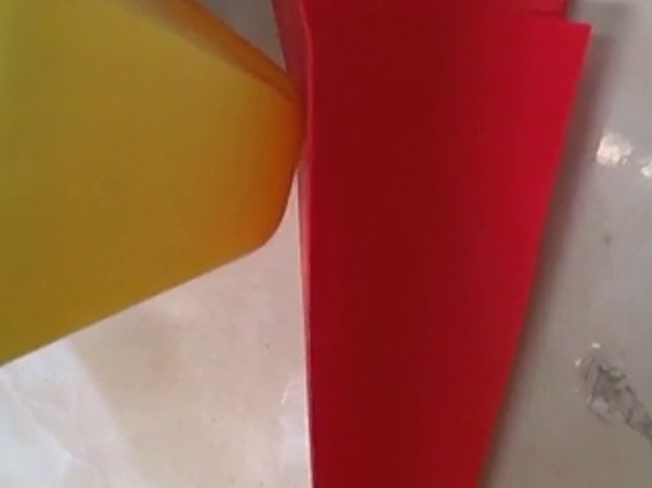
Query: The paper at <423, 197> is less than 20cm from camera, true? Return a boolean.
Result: true
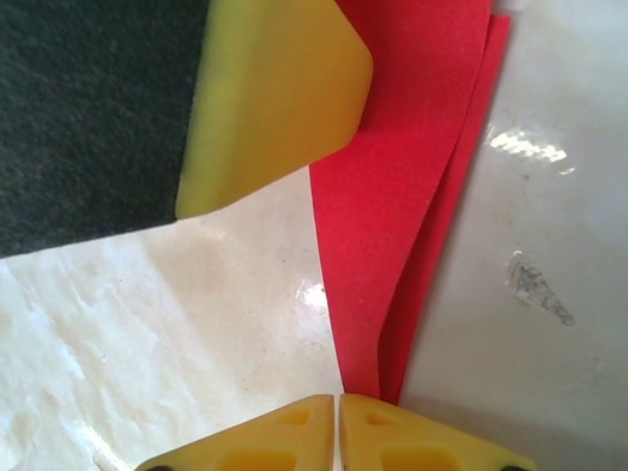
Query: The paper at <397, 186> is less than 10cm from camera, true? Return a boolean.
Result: true
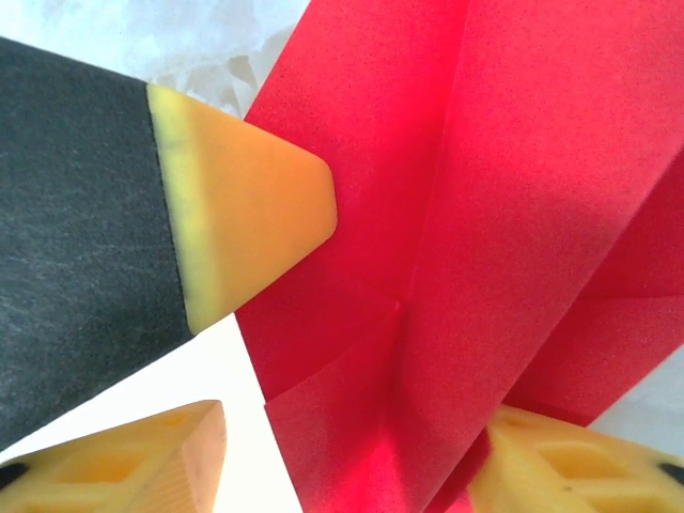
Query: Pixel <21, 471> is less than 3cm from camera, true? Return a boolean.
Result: false
